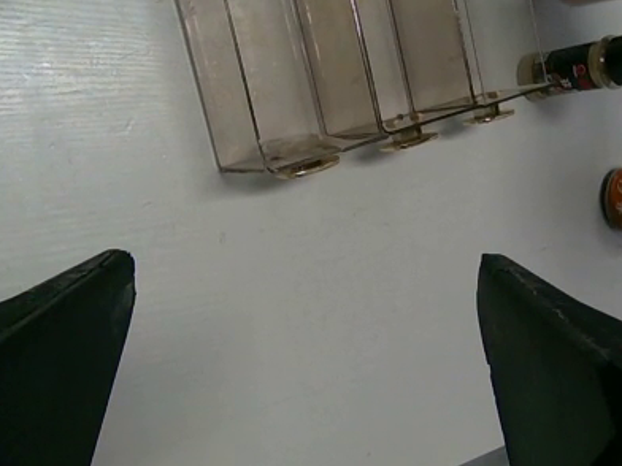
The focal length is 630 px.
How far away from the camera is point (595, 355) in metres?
0.084

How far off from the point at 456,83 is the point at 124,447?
34.0 cm

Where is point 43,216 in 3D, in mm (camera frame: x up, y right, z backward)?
(9, -138, -323)

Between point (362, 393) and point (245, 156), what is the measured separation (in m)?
0.186

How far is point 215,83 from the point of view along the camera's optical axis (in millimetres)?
368

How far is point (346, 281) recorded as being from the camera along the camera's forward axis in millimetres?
427

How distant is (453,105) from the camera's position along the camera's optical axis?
0.461 metres

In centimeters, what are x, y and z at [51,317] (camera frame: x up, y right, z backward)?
(-1.4, -4.4, -10.8)

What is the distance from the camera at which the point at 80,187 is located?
33.2cm

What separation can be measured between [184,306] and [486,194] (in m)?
0.260

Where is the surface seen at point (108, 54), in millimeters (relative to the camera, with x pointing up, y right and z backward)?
(97, -110, -335)

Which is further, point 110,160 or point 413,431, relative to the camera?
point 413,431

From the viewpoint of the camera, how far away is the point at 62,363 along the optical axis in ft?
0.371

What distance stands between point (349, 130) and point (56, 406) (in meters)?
0.322

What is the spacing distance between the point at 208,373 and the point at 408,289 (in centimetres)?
16.0

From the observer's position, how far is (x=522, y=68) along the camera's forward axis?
0.505m

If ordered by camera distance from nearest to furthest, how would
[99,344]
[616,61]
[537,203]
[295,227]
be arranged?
1. [99,344]
2. [295,227]
3. [616,61]
4. [537,203]

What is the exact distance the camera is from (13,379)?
9.6 centimetres

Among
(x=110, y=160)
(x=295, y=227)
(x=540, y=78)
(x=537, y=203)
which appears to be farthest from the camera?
(x=537, y=203)

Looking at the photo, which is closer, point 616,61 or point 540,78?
point 616,61

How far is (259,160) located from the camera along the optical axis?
378 millimetres

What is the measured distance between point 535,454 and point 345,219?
0.320 metres

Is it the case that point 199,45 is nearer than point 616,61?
Yes
